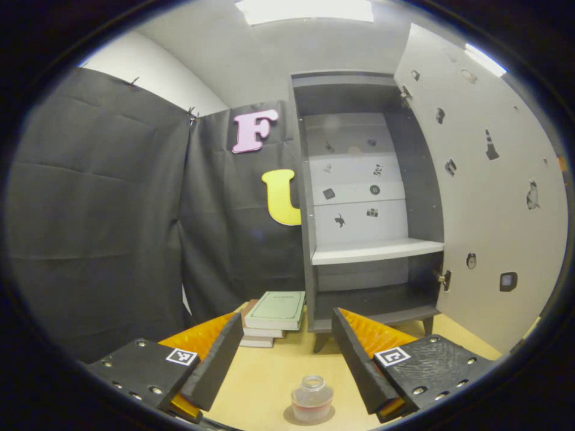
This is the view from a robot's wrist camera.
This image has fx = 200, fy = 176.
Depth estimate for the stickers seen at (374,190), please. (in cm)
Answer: ~69.6 cm
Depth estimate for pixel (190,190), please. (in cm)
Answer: ~105.5 cm
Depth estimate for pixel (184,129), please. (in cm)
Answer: ~112.9 cm
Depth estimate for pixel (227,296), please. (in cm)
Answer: ~98.2 cm
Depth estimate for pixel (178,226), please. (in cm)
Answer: ~103.6 cm
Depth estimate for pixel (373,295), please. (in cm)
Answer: ~57.3 cm
